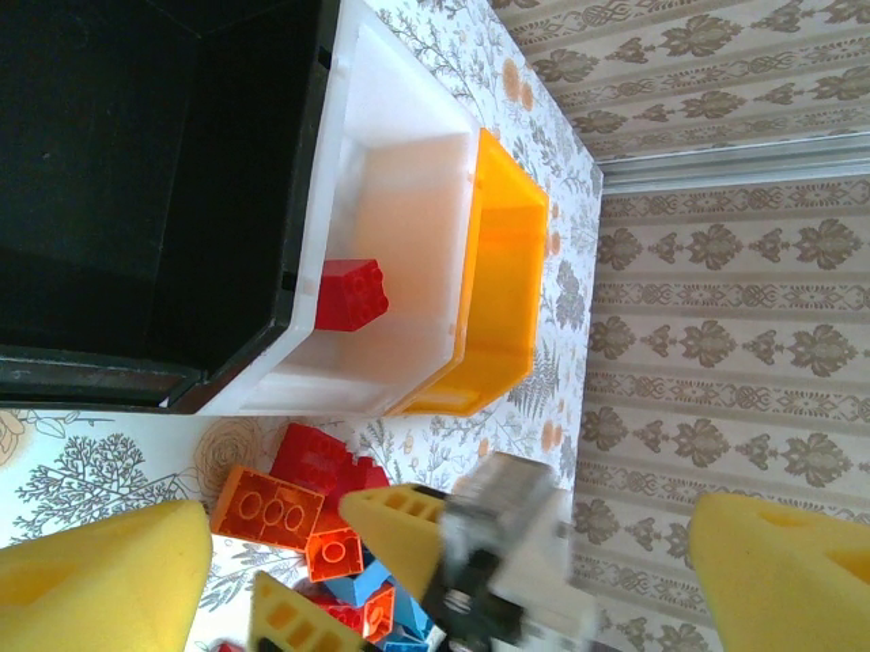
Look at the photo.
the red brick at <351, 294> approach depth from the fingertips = 0.192 meters
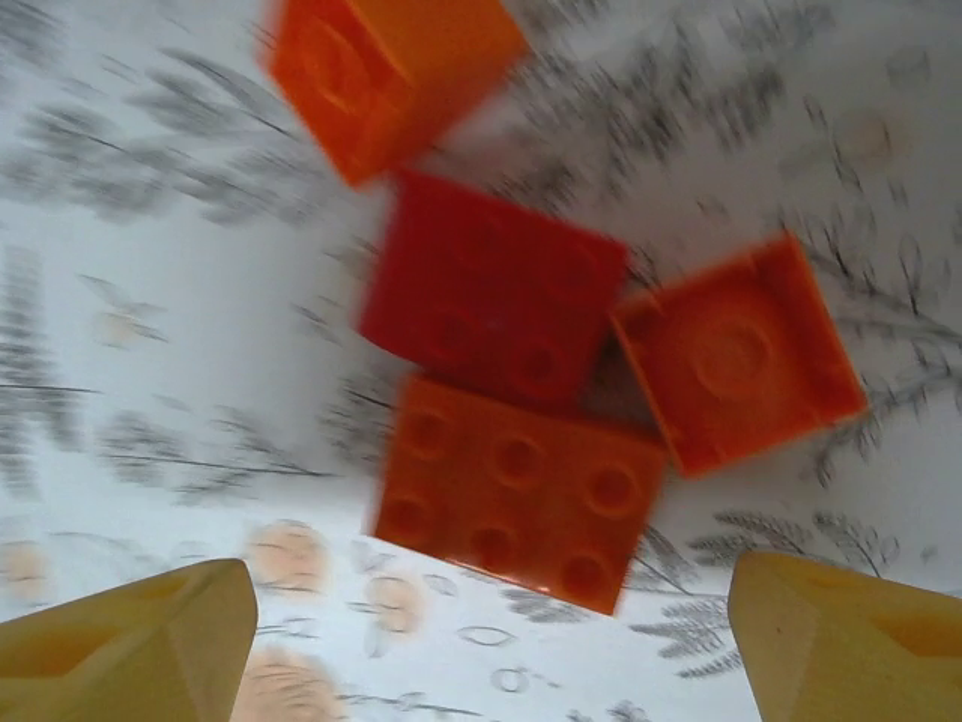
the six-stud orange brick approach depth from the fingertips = 0.012 meters
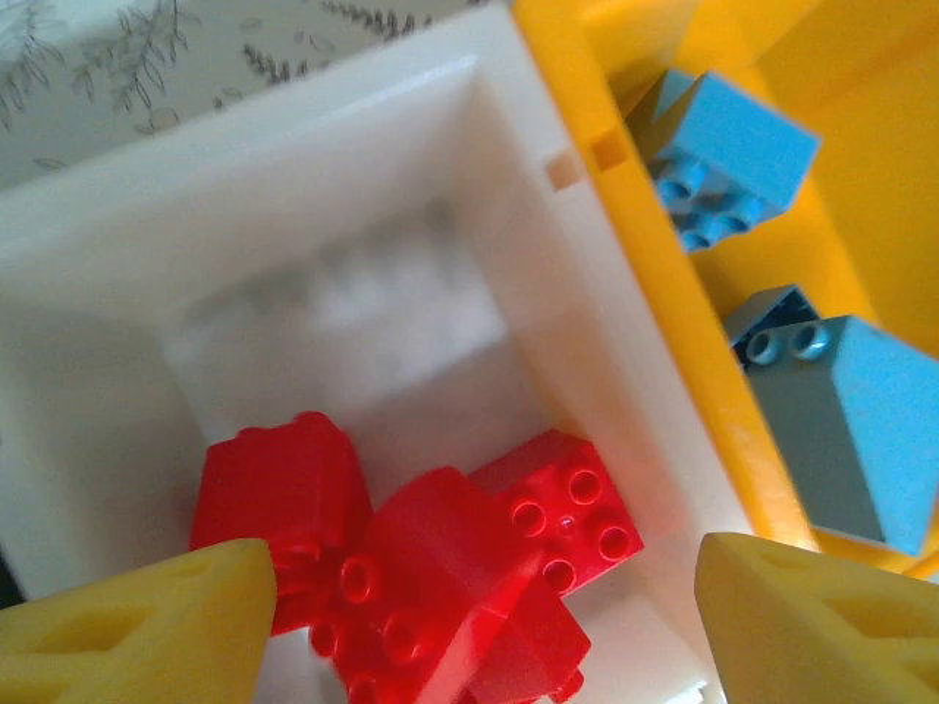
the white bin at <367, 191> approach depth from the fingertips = 0.082 meters
